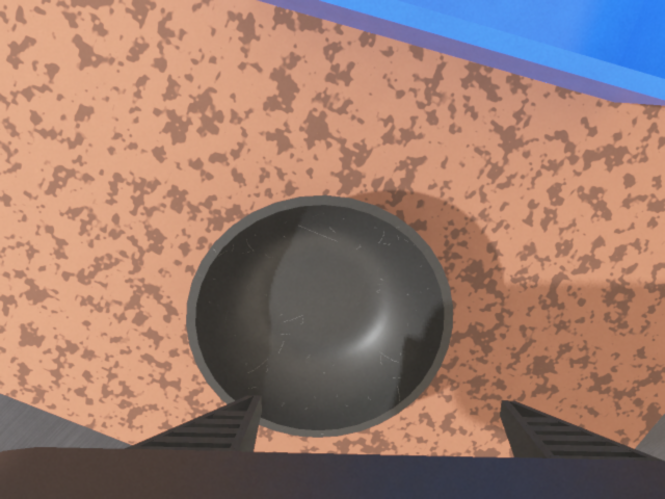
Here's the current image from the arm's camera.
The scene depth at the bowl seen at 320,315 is 19.2 centimetres.
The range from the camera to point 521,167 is 18.1 centimetres.
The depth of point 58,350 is 19.7 centimetres.
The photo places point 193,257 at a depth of 18.7 centimetres.
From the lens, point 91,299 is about 19.1 centimetres away.
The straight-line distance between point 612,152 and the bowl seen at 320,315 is 12.0 centimetres.
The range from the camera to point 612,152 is 18.1 centimetres.
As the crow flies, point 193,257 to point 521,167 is 12.3 centimetres.
